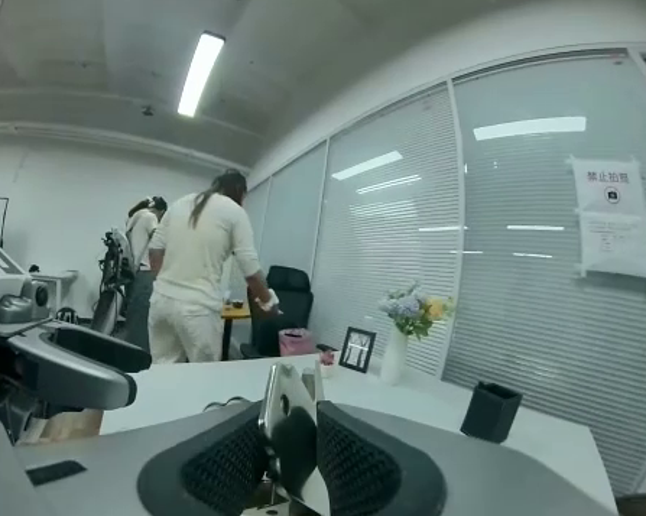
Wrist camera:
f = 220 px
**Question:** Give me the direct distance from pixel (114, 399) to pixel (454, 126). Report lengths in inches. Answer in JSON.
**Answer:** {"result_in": 61.0}

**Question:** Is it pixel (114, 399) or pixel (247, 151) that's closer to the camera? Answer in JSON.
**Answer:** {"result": "pixel (114, 399)"}

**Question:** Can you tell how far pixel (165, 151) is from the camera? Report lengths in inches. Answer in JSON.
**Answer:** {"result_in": 104.0}

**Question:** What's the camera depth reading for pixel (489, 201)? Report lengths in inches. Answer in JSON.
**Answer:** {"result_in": 35.9}

